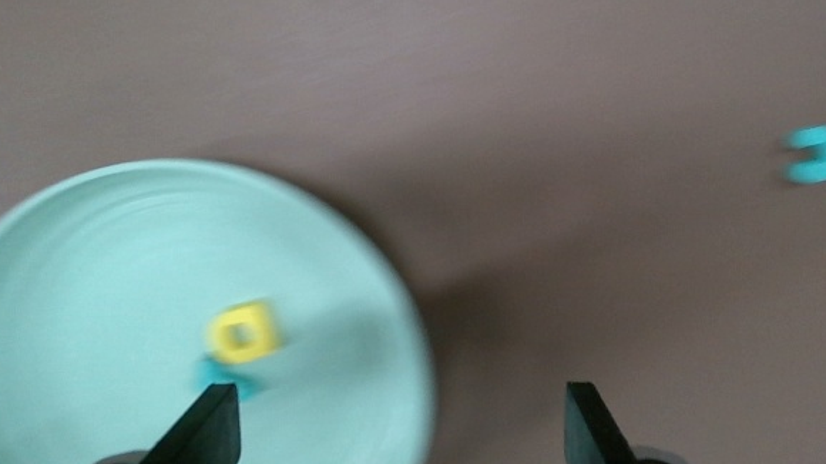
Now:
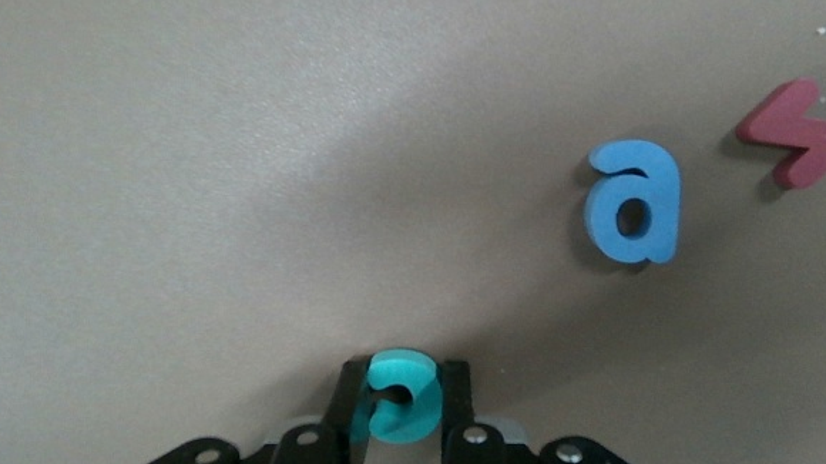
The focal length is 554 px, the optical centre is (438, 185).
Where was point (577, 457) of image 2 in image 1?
on the gripper
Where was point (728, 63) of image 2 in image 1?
out of view
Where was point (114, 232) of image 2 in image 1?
[677, 5]
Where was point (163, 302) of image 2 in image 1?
[694, 59]
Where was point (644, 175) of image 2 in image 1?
out of view
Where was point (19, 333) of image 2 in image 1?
[593, 59]
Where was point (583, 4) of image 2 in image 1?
out of view
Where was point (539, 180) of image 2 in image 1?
out of view
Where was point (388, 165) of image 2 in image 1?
out of view
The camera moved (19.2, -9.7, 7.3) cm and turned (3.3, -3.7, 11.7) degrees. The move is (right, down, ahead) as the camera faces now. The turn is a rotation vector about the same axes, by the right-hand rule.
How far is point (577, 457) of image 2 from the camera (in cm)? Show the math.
Match in image 1: it moves with the camera, so can't triangulate
Depth ≈ 10.7 cm
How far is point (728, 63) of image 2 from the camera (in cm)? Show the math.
Match in image 1: out of view, so can't triangulate
Depth ≈ 15.2 cm
